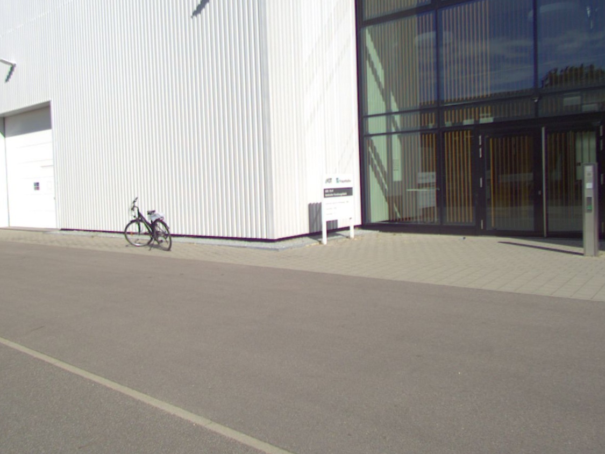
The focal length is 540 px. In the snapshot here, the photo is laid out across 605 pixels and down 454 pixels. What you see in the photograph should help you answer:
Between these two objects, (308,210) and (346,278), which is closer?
(346,278)

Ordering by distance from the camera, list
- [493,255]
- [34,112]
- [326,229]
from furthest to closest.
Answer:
1. [34,112]
2. [326,229]
3. [493,255]

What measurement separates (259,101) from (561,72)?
6364 millimetres

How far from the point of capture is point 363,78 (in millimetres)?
14944

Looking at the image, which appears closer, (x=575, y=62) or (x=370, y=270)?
(x=370, y=270)

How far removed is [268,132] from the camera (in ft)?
38.2

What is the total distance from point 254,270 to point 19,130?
602 inches

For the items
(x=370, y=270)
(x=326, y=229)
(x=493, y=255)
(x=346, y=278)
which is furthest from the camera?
(x=326, y=229)

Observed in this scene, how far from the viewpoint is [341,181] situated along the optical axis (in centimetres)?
1247

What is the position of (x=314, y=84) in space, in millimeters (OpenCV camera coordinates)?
(278, -3346, 12966)

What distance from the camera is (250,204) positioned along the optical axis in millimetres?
12112

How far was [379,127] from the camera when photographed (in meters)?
15.6

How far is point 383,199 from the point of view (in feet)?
52.3

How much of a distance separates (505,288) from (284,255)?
444cm

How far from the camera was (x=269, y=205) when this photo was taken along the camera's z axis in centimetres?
1177

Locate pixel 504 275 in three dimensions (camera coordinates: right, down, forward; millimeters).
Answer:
(2754, 634, 8017)

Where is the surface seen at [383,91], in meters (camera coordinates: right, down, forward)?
(2.30, -3.84, 15.90)

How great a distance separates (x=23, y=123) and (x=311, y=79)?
1269 cm

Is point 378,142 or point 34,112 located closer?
point 378,142

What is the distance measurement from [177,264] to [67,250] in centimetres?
427

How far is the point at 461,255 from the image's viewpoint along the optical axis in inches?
391

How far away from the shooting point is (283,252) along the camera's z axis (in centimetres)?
1098

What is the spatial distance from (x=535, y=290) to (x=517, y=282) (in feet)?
1.54
